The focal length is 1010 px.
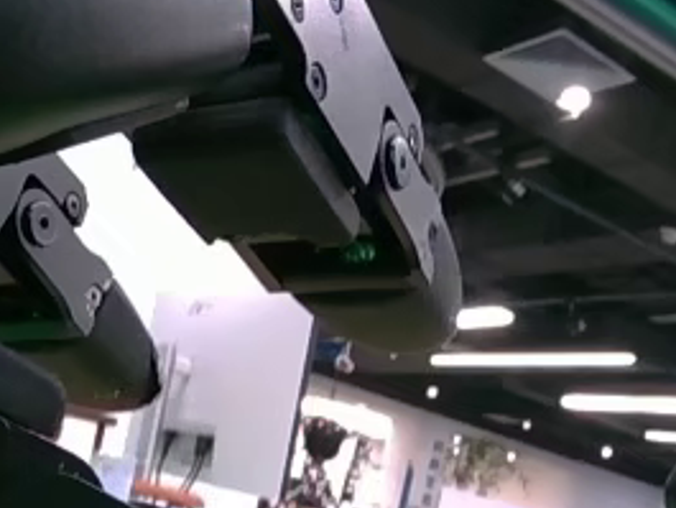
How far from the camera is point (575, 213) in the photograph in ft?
18.960

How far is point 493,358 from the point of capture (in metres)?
5.874

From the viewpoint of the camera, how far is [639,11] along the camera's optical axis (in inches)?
153.22

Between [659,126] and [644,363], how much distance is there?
1.962 m

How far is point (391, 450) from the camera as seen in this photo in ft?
18.616

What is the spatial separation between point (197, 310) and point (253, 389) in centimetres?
22.9

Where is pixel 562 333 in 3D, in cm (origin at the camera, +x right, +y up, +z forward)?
(140.5, -50.7, 636.1)

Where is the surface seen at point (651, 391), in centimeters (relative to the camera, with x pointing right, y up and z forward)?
(197.9, -87.9, 638.3)

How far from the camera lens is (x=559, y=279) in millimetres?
6195

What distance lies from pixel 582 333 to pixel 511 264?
0.769 meters

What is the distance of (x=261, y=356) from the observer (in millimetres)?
1524

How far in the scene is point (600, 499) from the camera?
6.119m

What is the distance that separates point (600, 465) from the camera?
6.273m

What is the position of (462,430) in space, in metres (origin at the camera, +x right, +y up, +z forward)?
(0.729, -1.040, 5.864)

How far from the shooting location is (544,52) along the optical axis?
4.402 meters

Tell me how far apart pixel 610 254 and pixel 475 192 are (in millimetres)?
885
